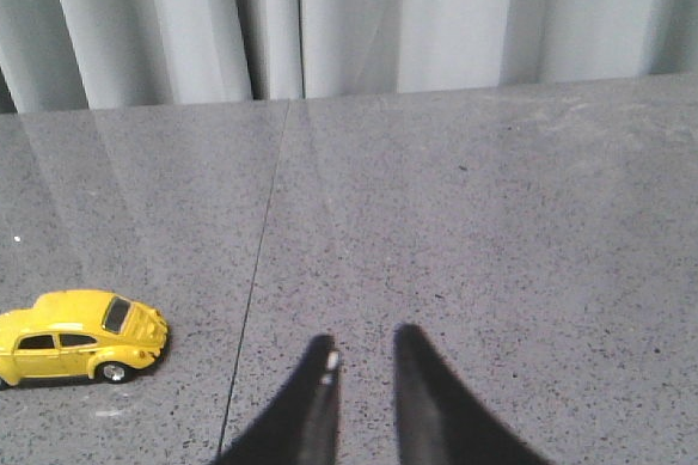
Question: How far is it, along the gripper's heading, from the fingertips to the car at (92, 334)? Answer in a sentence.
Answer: Counting only the direction the gripper points, the car at (92, 334) is ahead of the jaw tips by 177 mm.

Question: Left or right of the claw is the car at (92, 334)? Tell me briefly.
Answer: The car at (92, 334) lies to the gripper's left.

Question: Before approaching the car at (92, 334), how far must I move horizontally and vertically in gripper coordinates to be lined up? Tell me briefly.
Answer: The gripper should go 149 mm left and 102 mm down.

